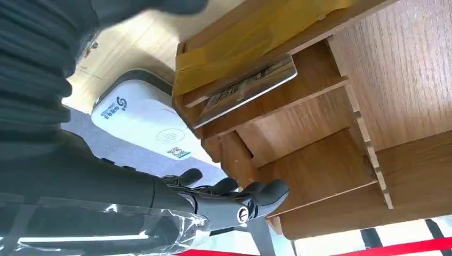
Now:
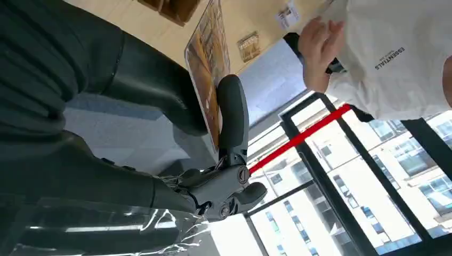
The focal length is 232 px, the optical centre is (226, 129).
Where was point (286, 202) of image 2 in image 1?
out of view
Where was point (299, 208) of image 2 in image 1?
out of view
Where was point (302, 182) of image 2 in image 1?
out of view
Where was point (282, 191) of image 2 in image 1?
out of view
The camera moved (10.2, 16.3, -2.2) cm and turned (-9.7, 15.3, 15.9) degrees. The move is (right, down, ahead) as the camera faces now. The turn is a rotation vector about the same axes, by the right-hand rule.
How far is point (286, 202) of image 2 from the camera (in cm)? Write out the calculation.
Same point in image 1: out of view, so can't triangulate
Estimated depth ≈ 359.6 cm
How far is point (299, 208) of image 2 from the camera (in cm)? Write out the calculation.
Same point in image 1: out of view, so can't triangulate
Estimated depth ≈ 349.2 cm
